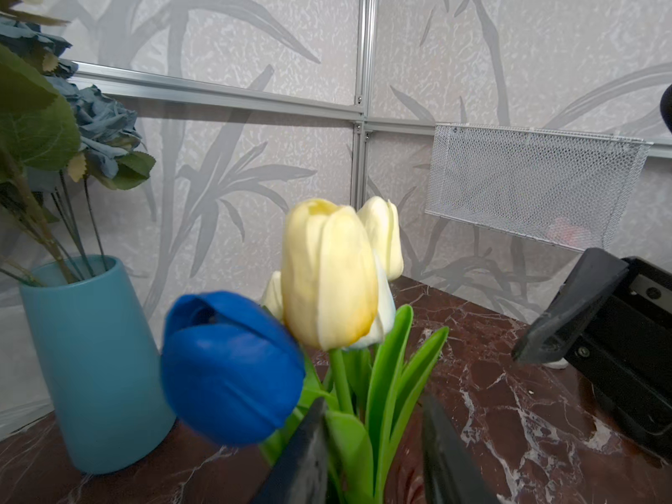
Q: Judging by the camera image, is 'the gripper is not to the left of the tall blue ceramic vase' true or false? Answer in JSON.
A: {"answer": "true"}
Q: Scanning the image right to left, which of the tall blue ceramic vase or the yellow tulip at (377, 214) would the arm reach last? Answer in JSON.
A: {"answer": "the tall blue ceramic vase"}
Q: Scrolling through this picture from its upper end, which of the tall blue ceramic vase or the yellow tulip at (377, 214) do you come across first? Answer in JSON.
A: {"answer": "the yellow tulip"}
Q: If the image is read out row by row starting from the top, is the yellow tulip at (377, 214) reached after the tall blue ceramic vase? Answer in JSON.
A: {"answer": "no"}
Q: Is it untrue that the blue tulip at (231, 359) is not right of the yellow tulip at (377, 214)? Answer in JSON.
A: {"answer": "no"}
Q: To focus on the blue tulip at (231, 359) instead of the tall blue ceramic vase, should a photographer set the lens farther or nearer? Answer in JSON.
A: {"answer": "nearer"}
